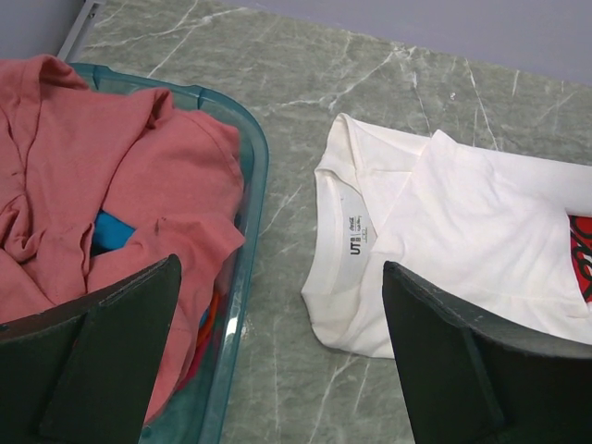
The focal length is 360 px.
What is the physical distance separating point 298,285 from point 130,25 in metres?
0.41

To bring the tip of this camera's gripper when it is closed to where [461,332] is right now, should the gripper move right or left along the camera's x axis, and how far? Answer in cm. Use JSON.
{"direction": "right", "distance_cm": 4.2}

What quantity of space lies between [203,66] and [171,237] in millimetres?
302

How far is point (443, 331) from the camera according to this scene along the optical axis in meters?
0.09

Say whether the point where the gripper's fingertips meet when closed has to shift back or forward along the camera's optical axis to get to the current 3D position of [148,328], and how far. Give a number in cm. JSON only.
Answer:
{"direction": "back", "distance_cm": 3.2}

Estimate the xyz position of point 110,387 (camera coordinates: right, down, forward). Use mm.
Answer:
(-49, 43, 95)

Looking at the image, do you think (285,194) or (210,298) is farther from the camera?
(285,194)

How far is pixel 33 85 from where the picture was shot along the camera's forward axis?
283 millimetres

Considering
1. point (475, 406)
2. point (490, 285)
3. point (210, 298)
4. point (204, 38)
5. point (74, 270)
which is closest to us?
point (475, 406)

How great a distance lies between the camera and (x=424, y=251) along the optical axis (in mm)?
410

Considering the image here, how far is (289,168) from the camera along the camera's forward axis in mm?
428

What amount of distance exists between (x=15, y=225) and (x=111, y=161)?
0.245 feet

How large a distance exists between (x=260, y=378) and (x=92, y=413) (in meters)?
0.26

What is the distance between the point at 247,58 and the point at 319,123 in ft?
0.45

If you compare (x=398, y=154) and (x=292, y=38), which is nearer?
(x=398, y=154)

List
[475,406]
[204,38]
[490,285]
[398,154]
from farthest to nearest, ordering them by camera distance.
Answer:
[204,38]
[398,154]
[490,285]
[475,406]

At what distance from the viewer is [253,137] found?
0.34 m

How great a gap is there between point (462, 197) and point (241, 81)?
12.46 inches

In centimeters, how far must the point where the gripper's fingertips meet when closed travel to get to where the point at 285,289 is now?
22.5

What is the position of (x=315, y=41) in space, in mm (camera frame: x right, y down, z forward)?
(31, -266, 523)

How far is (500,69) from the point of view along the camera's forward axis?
1.878 ft

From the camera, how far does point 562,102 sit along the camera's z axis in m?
0.57

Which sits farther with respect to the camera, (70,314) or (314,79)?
(314,79)

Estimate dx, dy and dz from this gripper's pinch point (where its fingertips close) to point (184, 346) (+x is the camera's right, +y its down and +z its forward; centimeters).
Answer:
(-6.6, 6.2, 8.6)

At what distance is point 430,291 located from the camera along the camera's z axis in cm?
10.6

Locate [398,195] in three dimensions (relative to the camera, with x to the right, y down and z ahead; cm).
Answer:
(12.3, -3.4, 43.2)

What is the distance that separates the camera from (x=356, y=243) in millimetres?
401
